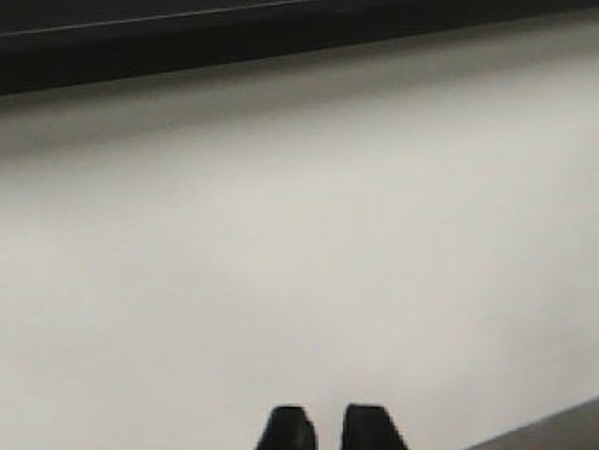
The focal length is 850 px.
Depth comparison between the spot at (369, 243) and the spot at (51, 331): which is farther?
The spot at (369, 243), by depth.

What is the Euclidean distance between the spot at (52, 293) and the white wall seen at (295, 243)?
About 125 millimeters.

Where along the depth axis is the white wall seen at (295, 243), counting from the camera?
Around 449 millimeters.

